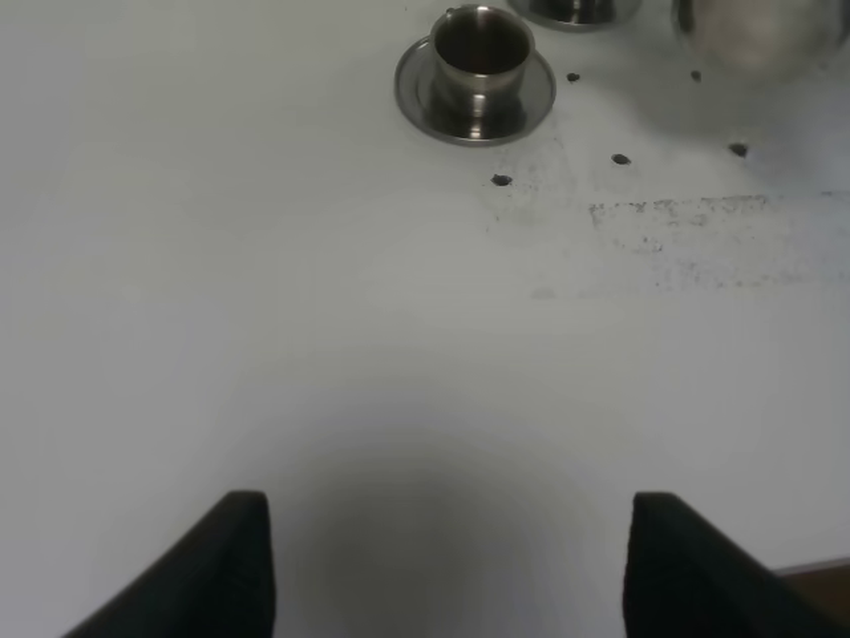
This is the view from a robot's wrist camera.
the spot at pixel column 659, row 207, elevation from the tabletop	0.0 cm
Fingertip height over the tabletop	21.4 cm
